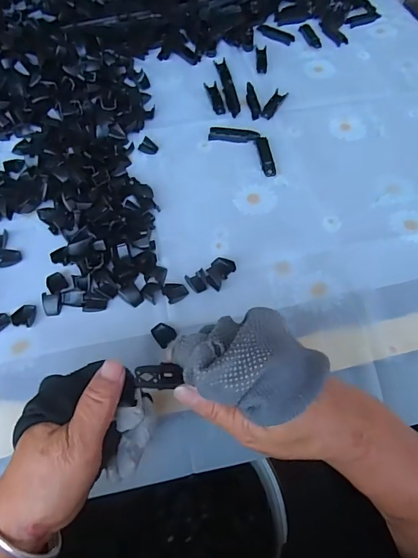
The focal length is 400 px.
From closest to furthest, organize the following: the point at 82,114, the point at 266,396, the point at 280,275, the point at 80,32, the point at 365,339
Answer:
1. the point at 266,396
2. the point at 365,339
3. the point at 280,275
4. the point at 82,114
5. the point at 80,32

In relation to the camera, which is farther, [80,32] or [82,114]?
[80,32]

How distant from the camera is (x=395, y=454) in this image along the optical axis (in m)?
0.257

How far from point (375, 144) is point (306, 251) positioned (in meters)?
0.195

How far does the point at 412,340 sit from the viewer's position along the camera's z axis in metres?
0.369

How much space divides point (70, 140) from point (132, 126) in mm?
82

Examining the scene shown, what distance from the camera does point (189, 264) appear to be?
419 millimetres

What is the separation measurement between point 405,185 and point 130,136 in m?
0.341

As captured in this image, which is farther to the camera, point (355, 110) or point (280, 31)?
point (280, 31)

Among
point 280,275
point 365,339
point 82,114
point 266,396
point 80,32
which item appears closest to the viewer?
point 266,396

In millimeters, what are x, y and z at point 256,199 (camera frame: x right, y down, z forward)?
(55, -92, 464)

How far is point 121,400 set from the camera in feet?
0.852

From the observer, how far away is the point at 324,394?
0.251 metres

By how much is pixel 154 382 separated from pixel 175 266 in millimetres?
180

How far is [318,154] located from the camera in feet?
1.620

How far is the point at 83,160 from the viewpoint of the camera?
467 mm

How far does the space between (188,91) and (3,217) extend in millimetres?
301

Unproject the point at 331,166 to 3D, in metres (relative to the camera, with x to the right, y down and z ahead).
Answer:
(0.147, -0.135, 0.483)

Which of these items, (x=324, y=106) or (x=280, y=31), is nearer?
(x=324, y=106)

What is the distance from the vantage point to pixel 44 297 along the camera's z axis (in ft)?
1.296

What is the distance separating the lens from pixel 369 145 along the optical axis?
1.650 ft

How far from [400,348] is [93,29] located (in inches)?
23.87

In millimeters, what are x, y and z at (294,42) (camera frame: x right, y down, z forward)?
(132, -366, 620)
